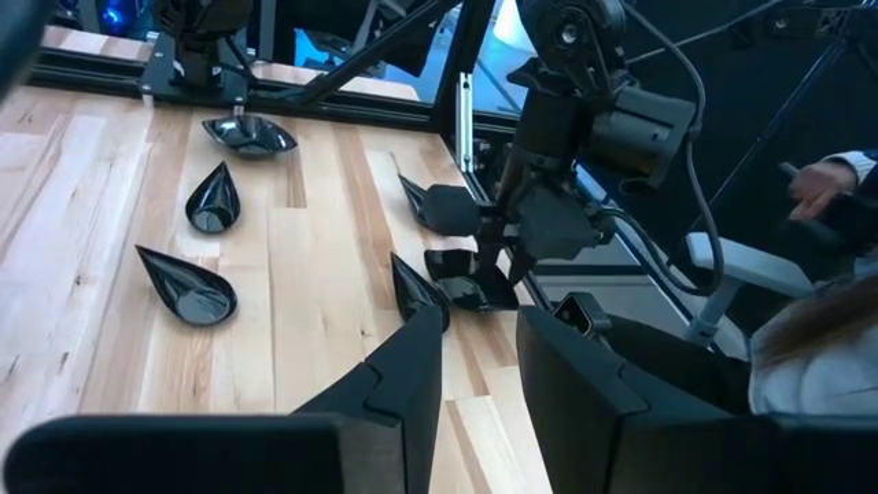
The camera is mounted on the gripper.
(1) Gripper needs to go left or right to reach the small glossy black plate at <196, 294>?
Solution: Should be left.
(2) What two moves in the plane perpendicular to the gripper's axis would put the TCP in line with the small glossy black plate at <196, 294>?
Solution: It's 21.3 cm to the left and 10.2 cm down.
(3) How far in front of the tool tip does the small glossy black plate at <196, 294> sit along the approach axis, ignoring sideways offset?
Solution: Roughly 23.3 cm ahead of the tips.
